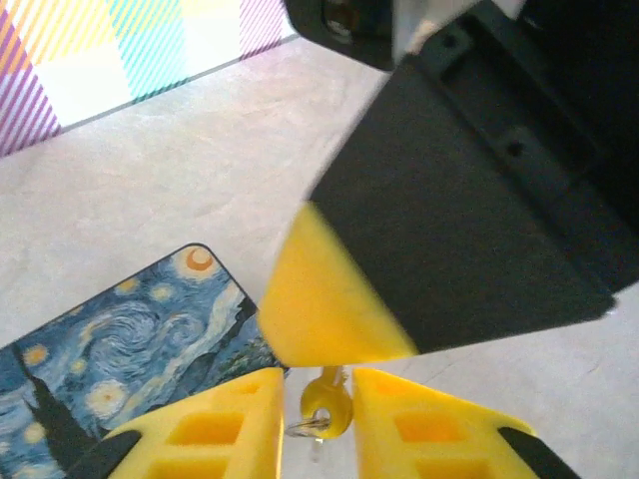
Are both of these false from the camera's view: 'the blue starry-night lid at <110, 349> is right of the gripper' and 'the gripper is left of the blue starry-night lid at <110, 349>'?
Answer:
Yes
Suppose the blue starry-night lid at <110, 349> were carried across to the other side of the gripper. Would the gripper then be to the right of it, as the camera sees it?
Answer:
No
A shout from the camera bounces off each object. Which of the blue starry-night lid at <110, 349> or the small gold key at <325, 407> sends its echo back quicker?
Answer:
The small gold key
